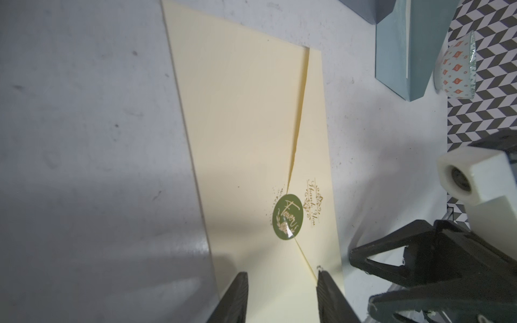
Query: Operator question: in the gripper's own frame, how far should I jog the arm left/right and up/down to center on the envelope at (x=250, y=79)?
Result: Left: 0.014 m / up: 0.087 m.
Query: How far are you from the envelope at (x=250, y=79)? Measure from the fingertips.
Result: About 0.106 m.
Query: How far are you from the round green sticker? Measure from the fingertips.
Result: About 0.045 m.
